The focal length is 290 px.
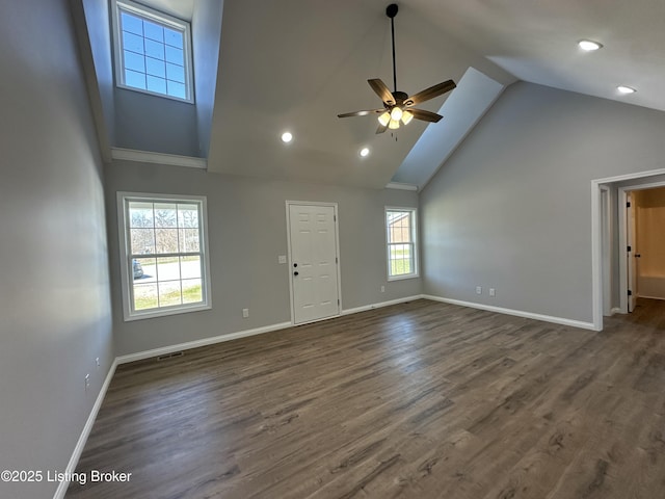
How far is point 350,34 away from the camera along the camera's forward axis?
323cm

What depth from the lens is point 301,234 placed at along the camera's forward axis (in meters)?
5.08

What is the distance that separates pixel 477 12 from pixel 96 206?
161 inches

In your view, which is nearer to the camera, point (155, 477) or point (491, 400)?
point (155, 477)

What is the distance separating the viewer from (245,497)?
166 centimetres

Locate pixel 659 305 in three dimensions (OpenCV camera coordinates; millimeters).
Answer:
(6020, 1024, 5266)

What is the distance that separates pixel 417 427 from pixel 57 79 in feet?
11.9

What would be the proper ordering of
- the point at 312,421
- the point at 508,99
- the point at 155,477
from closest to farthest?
the point at 155,477
the point at 312,421
the point at 508,99

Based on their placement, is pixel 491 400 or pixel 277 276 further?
pixel 277 276

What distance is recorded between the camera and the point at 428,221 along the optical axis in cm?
657

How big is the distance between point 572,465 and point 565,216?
3.83m

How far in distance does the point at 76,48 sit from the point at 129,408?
3.20m

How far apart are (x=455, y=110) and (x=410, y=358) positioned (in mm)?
4530

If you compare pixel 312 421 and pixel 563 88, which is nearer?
pixel 312 421

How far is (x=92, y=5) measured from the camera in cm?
269

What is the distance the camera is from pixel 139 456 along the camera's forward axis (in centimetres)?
203

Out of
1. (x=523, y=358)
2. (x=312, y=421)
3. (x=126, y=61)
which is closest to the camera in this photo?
(x=312, y=421)

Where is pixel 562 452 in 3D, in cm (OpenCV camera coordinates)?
(153, 135, 190)

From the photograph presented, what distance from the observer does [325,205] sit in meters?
5.37

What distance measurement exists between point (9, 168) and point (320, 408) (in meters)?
2.55

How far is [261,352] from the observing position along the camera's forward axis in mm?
3834

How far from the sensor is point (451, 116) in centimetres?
541

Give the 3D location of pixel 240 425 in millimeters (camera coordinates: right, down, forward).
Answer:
(-750, 1436, 2330)
